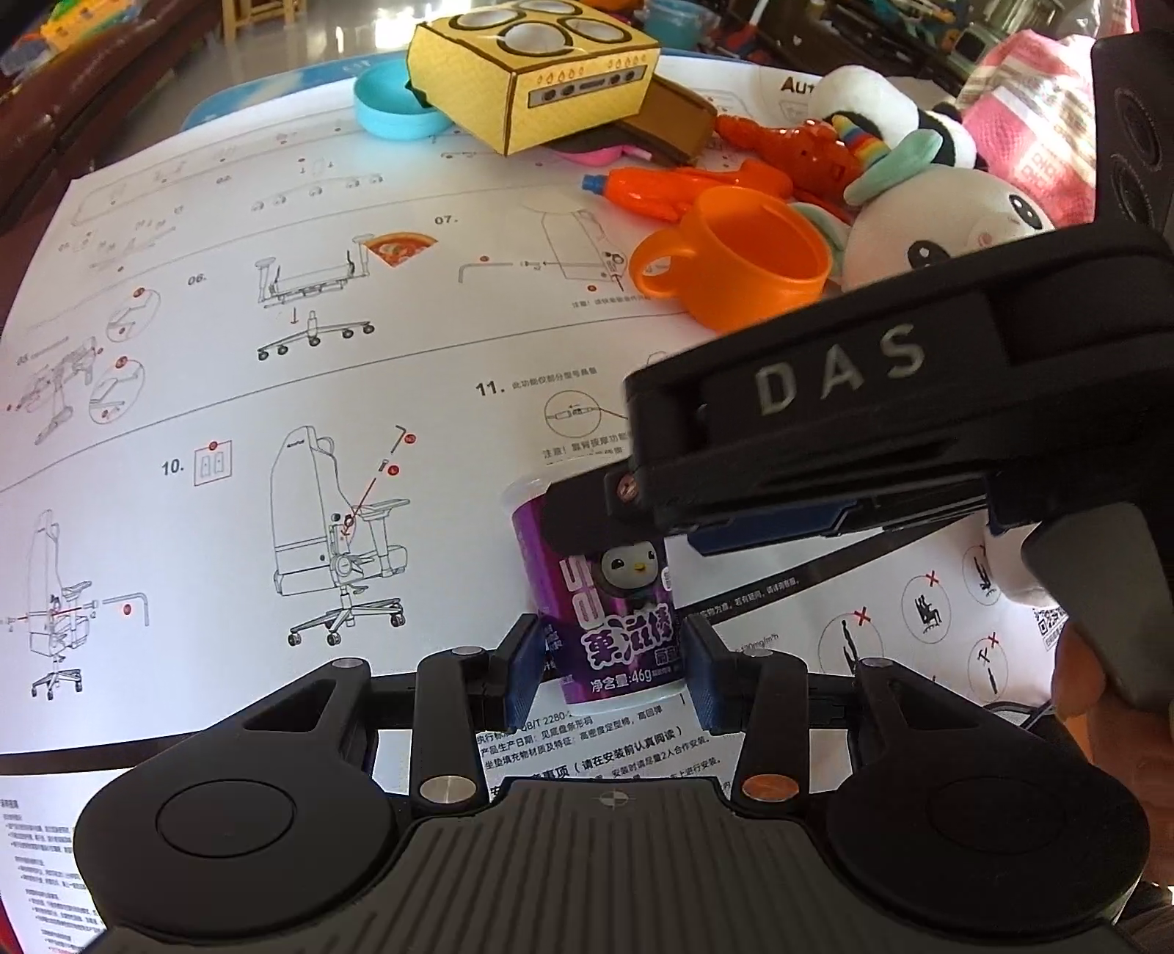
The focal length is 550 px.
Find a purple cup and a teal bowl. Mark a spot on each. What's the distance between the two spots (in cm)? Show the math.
Purple cup: at (613, 643), depth ≈ 13.3 cm
Teal bowl: at (389, 111), depth ≈ 24.7 cm
Offset across the image ≈ 29.8 cm
Depth offset = 24.7 - 13.3 = 11.4 cm
Distance = √(offset across the image² + depth offset²) = √(29.8² + 11.4²) = 31.9 cm
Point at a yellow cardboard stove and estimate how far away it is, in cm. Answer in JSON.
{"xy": [523, 74], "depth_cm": 19.6}
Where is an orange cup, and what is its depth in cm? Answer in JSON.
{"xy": [768, 249], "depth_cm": 23.8}
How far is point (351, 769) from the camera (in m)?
0.062
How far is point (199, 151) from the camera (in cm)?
24.0
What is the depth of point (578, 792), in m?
0.062
